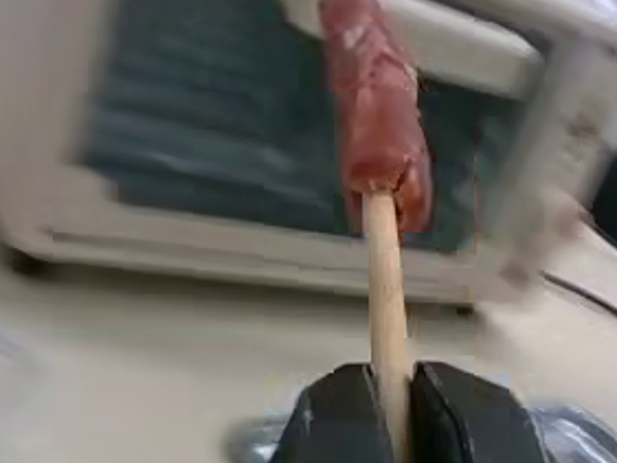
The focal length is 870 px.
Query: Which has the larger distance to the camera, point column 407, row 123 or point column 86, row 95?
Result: point column 86, row 95
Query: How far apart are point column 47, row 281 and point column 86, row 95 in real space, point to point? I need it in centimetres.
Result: 8.0 cm
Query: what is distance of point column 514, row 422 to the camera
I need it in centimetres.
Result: 7.6 cm
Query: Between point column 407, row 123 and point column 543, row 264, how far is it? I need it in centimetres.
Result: 41.8 cm
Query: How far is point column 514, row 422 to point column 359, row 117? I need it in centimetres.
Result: 6.6 cm
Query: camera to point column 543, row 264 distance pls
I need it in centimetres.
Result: 52.6 cm
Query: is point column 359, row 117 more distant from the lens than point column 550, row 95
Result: no
